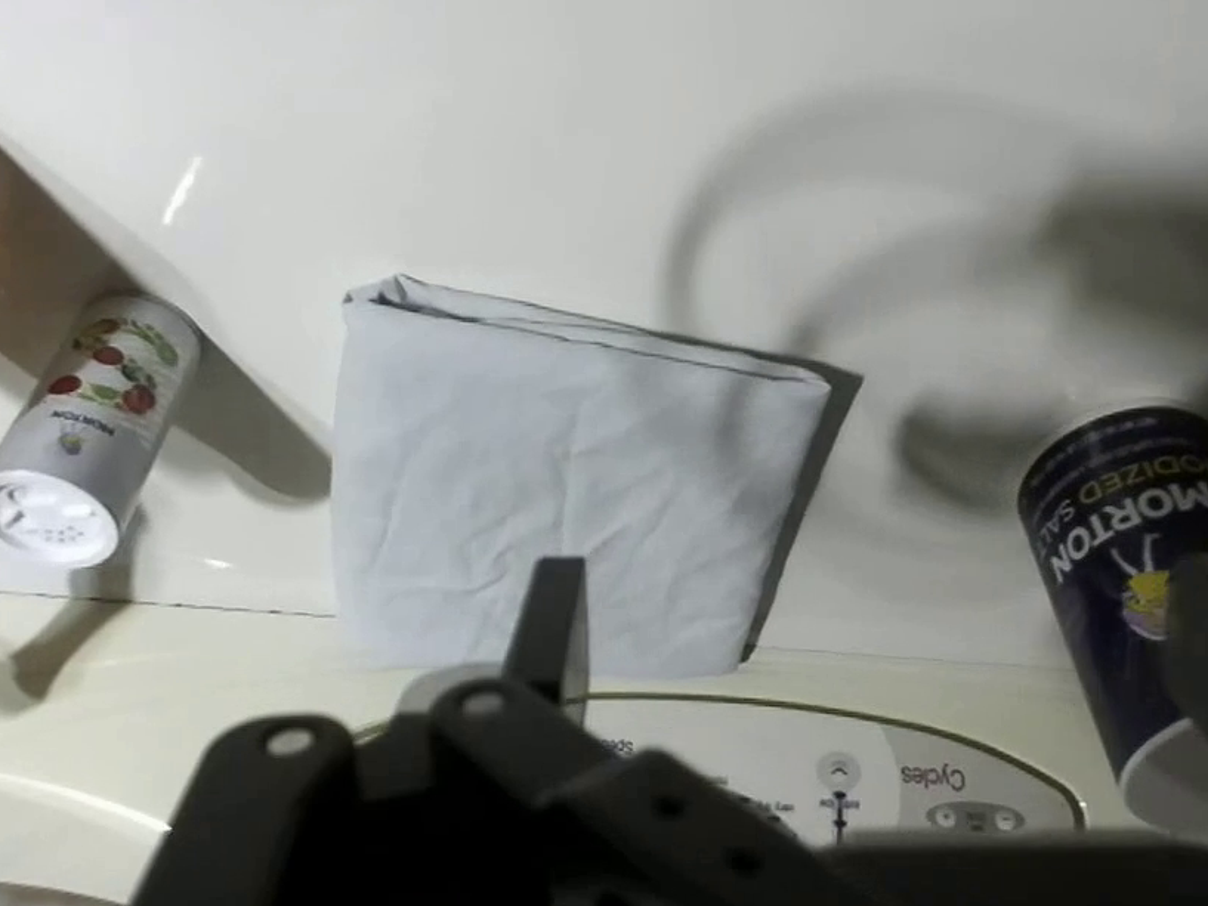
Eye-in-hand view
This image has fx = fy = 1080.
What's the end-to-end length of the small white shaker near x=89, y=427?
3.7 inches
Camera-to-small white shaker near x=89, y=427 range?
12.7 inches
